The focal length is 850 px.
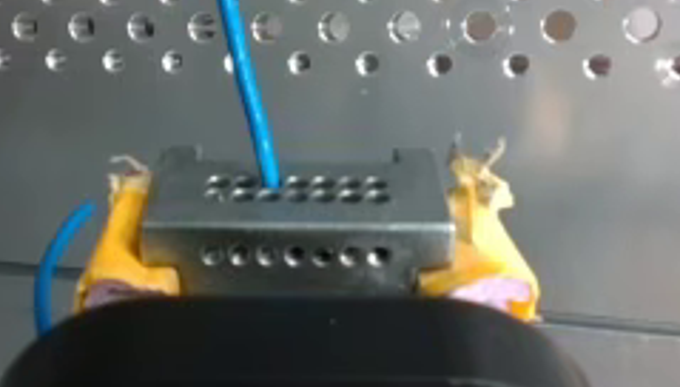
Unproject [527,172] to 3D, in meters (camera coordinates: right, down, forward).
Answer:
(0.051, -0.006, 0.234)

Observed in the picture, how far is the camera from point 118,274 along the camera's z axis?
0.116 meters

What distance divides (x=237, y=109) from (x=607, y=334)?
4.77 inches

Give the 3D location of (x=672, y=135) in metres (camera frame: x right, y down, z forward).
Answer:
(0.085, -0.015, 0.223)

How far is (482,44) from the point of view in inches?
9.00

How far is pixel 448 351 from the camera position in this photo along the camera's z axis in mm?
82

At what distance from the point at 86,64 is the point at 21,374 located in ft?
0.631

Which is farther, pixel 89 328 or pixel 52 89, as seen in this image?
pixel 52 89

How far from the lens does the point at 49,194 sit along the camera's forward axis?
27.4 cm

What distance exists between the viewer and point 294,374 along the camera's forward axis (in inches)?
3.13

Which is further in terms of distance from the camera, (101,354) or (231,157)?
(231,157)

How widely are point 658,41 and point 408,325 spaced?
0.160 meters

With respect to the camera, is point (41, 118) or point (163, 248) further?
point (41, 118)

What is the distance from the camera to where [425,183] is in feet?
0.410

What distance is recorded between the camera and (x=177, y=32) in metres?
0.249

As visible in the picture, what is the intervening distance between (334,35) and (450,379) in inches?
6.79

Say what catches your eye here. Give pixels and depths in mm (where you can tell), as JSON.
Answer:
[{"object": "blue cable", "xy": [237, 21]}, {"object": "grey connector", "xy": [291, 194], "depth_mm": 122}]

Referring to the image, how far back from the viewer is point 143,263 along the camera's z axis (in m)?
0.119
